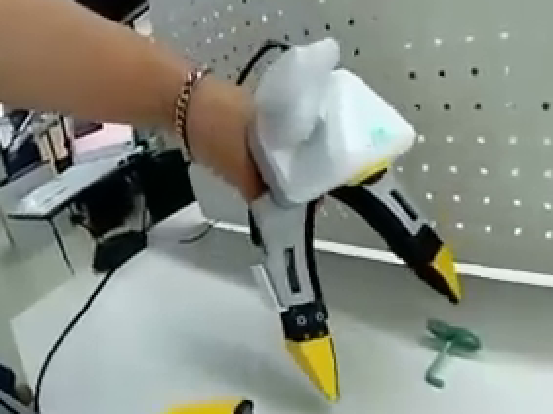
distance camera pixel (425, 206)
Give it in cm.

34.2cm

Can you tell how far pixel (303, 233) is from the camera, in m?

0.245m

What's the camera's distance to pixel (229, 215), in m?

0.586m

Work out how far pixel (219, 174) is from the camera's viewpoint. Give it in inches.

10.6in

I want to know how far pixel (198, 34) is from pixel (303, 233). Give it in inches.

13.5in

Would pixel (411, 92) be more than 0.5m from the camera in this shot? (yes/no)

No

